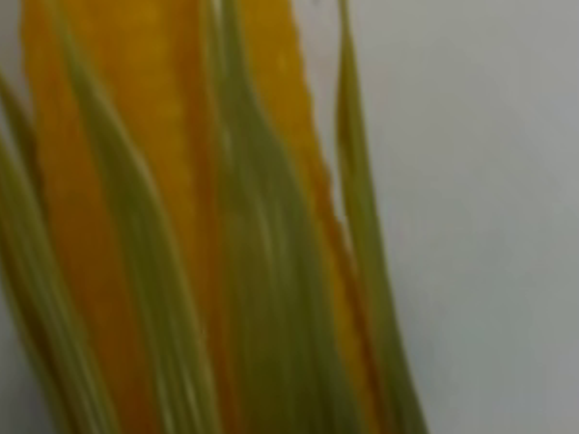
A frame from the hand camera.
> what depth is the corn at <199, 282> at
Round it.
It's roughly 14 cm from the lens.
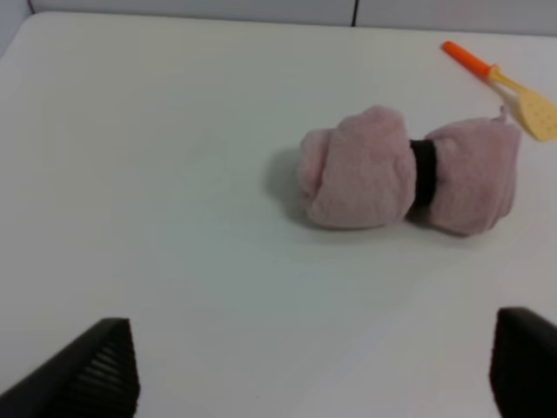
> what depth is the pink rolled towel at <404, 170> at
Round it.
It's roughly 45 cm from the lens.
